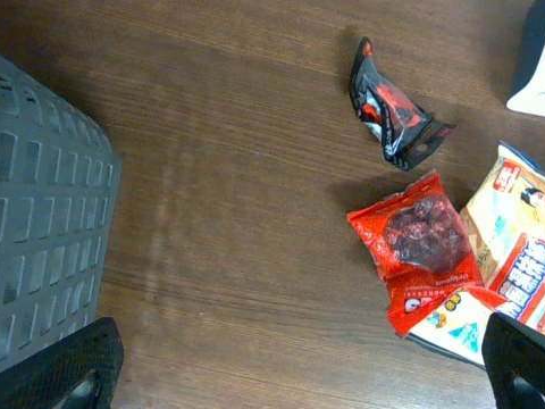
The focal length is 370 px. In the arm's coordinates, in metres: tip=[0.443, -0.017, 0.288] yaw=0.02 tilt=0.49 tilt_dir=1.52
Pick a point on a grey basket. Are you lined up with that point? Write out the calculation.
Grey basket: pixel (30, 160)
Going straight down, the gripper lands at: (294, 245)
Gap right in the image ≈ -0.160 m
Gap up in the image ≈ 0.063 m
Image right, in the arm's axes = (cos(yaw), sin(yaw)) = (cos(0.02), sin(0.02)) = (1.000, 0.020)
Image up, in the arm's axes = (-sin(yaw), cos(yaw)) = (-0.020, 1.000)
Move = gap right × image right + gap up × image up = -0.160 × (1.000, 0.020) + 0.063 × (-0.020, 1.000) = (-0.161, 0.060) m
New position = tip + move = (0.443, -0.017) + (-0.161, 0.060) = (0.282, 0.043) m
Distance to move = √((-0.161)² + 0.060²) = 0.172 m
Lined up (within 0.02 m)? 0.172 ≥ 0.02, so no
